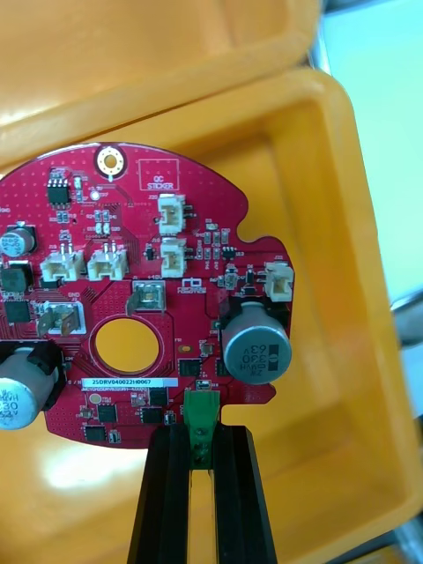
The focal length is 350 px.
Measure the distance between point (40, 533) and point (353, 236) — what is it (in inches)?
12.28

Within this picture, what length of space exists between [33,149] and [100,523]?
28.2cm

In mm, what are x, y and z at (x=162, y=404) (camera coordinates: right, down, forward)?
(-13, 42, 109)

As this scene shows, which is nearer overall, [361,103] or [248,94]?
[248,94]

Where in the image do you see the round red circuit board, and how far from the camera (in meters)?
[131, 264], 0.096 meters

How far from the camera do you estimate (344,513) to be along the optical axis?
0.26 meters

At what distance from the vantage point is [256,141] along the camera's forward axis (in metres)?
0.22

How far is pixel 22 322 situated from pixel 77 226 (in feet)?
0.11

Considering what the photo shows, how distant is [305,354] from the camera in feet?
0.90

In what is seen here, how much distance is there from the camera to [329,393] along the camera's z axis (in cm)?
28.7

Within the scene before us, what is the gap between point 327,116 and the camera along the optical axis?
0.17m

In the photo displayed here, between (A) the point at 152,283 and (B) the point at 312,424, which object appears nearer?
(A) the point at 152,283

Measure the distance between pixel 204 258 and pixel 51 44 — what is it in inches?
7.16

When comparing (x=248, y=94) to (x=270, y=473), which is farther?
(x=270, y=473)

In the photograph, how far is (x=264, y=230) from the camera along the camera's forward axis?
0.795 ft

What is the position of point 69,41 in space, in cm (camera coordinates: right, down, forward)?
(-7.7, -13.3, 19.6)

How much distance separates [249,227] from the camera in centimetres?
23.9

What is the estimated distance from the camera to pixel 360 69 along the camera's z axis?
0.757 ft
